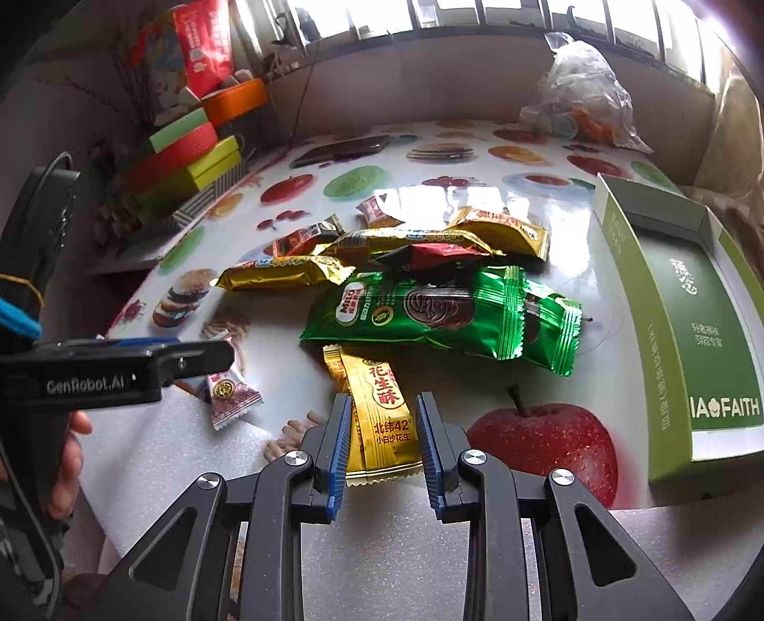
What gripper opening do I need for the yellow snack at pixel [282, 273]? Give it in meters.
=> 0.023 meters
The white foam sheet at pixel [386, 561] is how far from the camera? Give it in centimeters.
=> 9.2 centimeters
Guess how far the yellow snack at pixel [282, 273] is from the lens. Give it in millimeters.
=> 201 millimeters
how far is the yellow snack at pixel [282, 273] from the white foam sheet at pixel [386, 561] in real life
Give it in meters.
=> 0.188 meters
